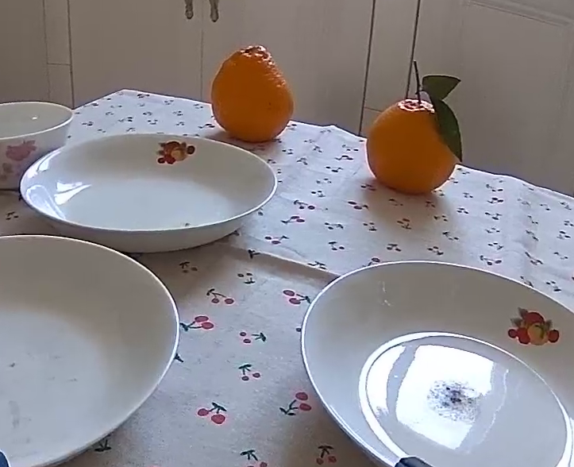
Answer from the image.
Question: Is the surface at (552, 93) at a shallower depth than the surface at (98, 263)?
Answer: nope

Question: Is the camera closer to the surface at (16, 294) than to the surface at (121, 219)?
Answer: yep

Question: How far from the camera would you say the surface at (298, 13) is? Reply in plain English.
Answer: Along the camera's viewing axis, the surface at (298, 13) is 1161mm out.

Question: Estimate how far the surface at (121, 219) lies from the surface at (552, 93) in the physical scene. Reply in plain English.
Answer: Straight-line distance, the surface at (552, 93) to the surface at (121, 219): 930mm.

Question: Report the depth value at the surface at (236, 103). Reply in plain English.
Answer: The surface at (236, 103) lies at roughly 558mm from the camera.

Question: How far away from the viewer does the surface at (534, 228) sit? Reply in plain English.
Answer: The camera is separated from the surface at (534, 228) by 496mm.

